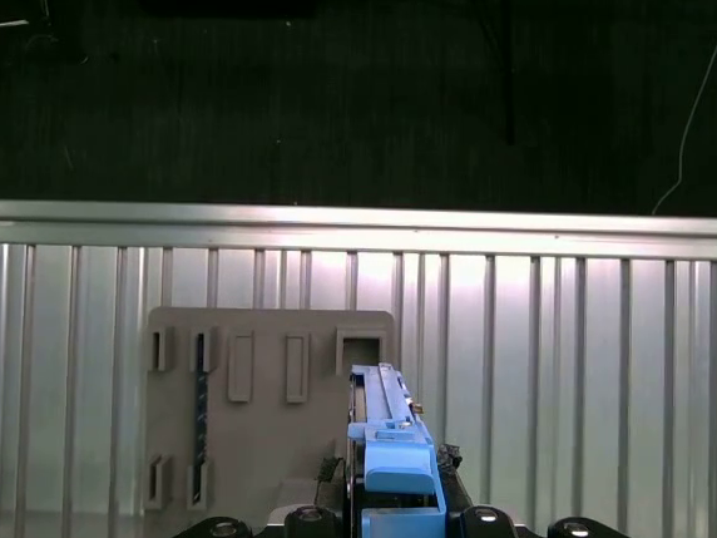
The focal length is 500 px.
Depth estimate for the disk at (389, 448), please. About 13.6 centimetres
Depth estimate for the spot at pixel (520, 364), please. About 42.7 centimetres
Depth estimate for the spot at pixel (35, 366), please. About 42.0 centimetres
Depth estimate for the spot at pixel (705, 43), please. About 126.8 centimetres
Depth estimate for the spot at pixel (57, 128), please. About 123.8 centimetres
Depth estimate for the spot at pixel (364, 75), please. About 124.9 centimetres
